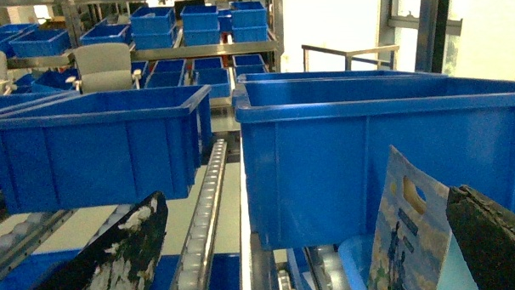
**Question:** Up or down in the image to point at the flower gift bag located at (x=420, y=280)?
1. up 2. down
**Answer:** 2

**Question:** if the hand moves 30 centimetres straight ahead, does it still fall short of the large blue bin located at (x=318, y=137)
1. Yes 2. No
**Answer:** 2

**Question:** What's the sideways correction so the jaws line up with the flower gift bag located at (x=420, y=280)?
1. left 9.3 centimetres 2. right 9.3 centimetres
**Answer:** 2

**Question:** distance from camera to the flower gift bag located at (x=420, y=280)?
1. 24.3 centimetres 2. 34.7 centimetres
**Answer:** 1

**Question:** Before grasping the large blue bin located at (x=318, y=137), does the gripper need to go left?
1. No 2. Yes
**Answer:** 1

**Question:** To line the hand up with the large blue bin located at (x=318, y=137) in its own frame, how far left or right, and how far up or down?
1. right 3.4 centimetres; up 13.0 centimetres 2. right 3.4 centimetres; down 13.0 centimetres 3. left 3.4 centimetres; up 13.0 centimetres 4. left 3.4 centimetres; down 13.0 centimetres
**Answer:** 2

